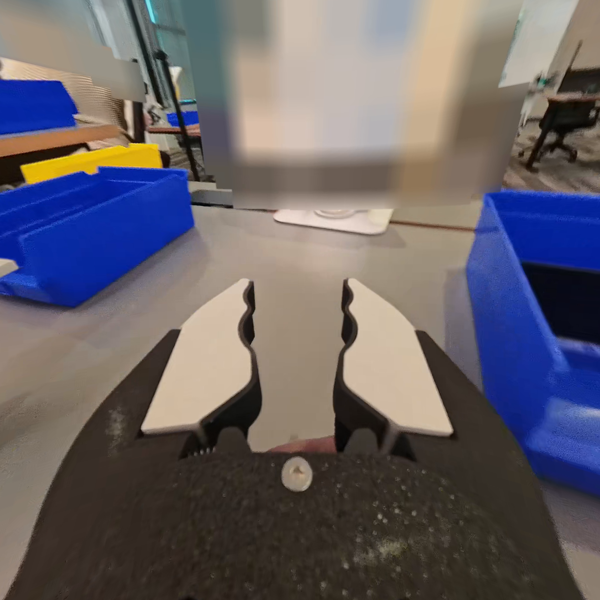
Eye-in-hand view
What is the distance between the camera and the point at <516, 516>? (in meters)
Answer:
around 0.047 meters
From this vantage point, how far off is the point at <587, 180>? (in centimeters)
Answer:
around 283.9 centimeters
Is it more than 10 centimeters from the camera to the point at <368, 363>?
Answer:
no
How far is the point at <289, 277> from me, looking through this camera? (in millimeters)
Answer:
around 360 millimeters
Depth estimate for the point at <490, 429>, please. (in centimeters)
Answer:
around 6.1 centimeters
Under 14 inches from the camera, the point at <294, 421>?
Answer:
yes
